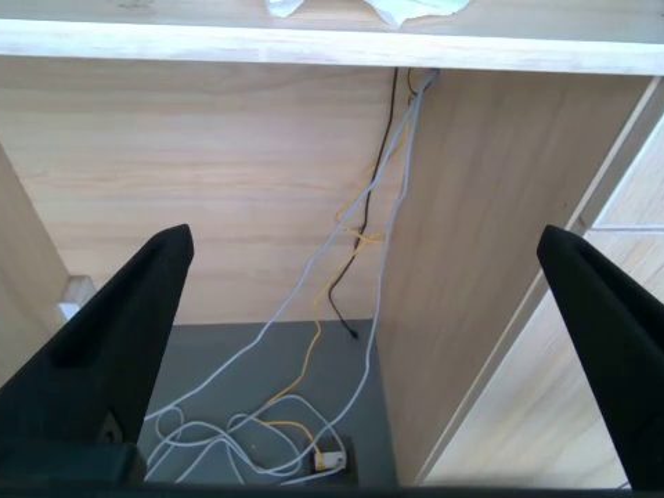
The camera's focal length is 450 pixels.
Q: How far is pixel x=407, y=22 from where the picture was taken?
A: 26.0cm
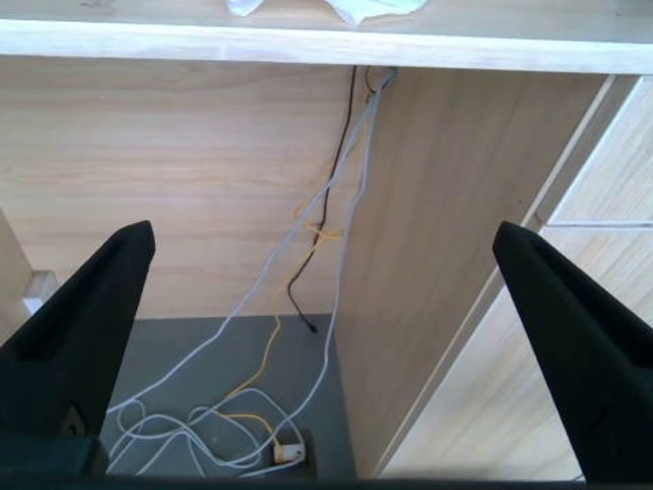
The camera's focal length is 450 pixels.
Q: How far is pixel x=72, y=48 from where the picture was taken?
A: 25.2cm
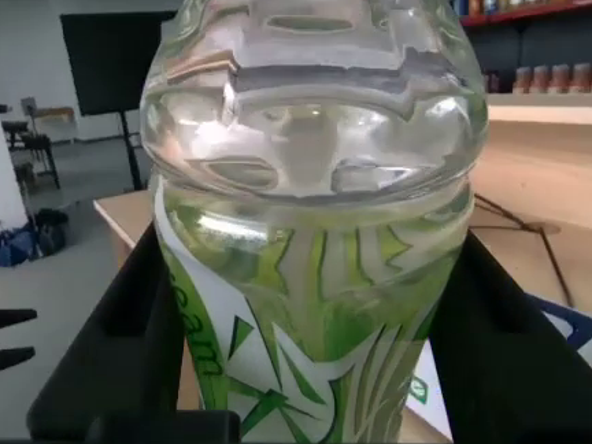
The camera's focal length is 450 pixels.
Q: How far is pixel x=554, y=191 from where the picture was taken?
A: 61.0cm
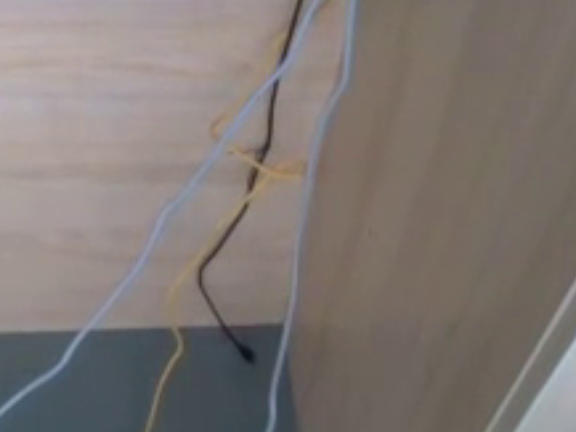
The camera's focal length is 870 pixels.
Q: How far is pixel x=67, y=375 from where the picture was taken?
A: 110.4cm
